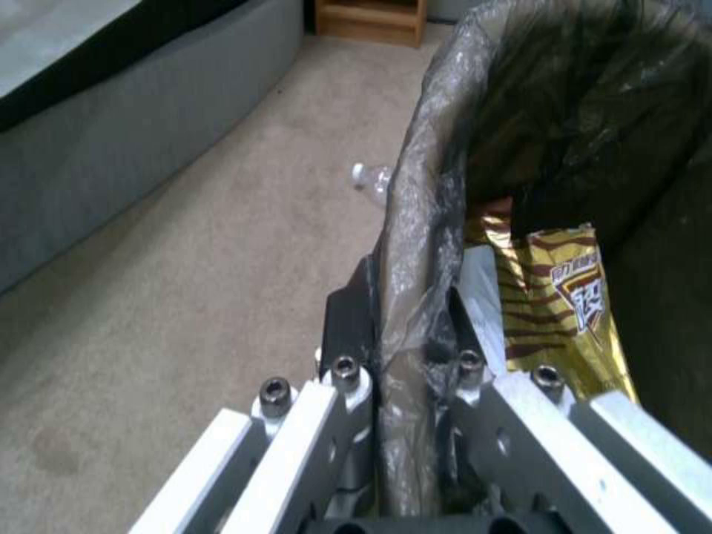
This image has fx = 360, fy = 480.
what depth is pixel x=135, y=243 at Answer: around 65.1 cm
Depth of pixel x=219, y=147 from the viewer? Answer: around 87.3 cm
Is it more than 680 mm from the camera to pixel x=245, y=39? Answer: yes
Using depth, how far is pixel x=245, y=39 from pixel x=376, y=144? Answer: around 38.2 cm
